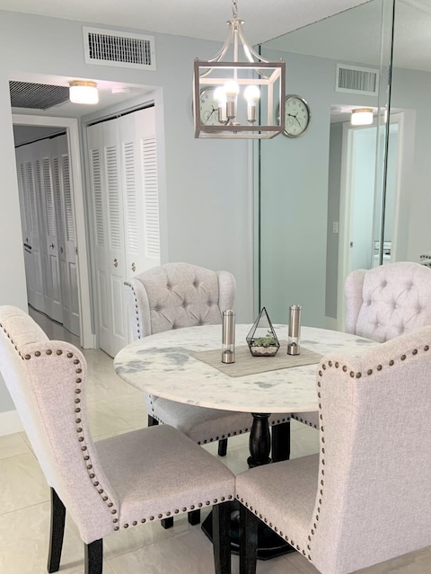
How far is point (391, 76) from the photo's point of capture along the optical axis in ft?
10.1

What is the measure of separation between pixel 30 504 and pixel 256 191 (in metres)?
2.53

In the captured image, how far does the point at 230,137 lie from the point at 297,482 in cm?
128

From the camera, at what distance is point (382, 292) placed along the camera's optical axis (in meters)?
2.84

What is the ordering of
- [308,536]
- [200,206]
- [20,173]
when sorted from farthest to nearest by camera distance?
1. [20,173]
2. [200,206]
3. [308,536]

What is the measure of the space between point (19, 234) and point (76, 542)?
1.81 metres

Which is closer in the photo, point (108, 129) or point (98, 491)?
point (98, 491)

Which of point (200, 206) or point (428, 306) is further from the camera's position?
point (200, 206)

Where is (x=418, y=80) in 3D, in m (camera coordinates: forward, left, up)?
(2.96, -1.05, 1.06)

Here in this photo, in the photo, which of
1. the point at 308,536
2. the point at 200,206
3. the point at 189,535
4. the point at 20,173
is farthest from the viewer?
the point at 20,173

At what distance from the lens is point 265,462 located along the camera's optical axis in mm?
2356

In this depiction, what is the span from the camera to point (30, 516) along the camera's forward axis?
8.41 feet

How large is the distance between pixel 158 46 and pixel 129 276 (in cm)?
172

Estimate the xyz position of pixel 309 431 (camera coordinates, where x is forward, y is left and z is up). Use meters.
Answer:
(3.49, -0.58, -0.90)

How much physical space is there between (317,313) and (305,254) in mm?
412

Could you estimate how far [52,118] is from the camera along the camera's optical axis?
499cm

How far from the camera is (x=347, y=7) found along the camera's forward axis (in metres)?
3.25

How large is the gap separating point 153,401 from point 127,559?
69cm

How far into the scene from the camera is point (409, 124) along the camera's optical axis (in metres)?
3.06

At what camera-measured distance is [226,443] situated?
3.07 meters

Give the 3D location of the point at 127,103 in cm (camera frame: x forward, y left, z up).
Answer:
(429, 64, 134)

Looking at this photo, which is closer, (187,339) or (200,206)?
(187,339)

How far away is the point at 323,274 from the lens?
3817 millimetres
